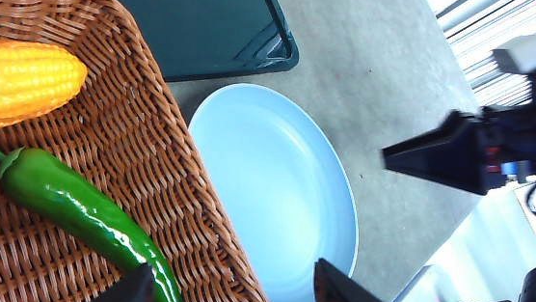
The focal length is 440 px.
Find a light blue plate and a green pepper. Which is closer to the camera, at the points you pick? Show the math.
Light blue plate: pixel (278, 176), depth: about 41.5 cm
Green pepper: pixel (44, 185), depth: about 22.8 cm
Comparison: 22.8 < 41.5
Closer: green pepper
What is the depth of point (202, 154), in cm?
36.3
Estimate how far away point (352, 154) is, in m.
0.517
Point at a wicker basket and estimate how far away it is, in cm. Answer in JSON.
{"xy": [121, 133], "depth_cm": 28.5}
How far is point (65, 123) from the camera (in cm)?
28.6
